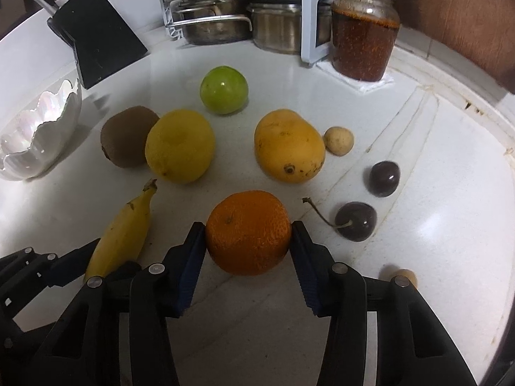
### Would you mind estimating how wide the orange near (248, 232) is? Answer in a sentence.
The physical width of the orange near (248, 232) comes out to 0.044 m.

